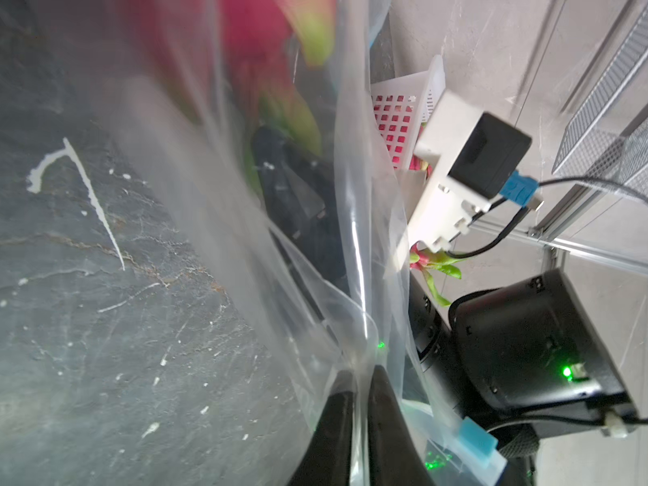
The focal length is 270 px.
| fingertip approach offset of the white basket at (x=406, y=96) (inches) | 10.4 |
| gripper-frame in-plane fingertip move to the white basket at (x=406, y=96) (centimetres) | right 5.0, up 7.8 |
